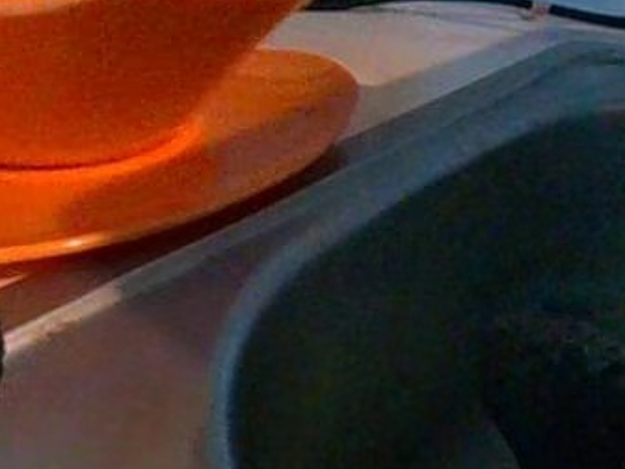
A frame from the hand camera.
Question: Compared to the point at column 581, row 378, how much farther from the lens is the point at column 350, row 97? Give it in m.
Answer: 0.180 metres.

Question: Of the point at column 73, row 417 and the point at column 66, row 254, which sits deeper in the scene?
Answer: The point at column 66, row 254.

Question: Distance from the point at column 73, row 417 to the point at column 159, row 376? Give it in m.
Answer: 0.021 metres.

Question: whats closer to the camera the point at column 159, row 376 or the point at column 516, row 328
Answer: The point at column 516, row 328.

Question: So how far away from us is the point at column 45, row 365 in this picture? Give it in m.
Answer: 0.150 metres.

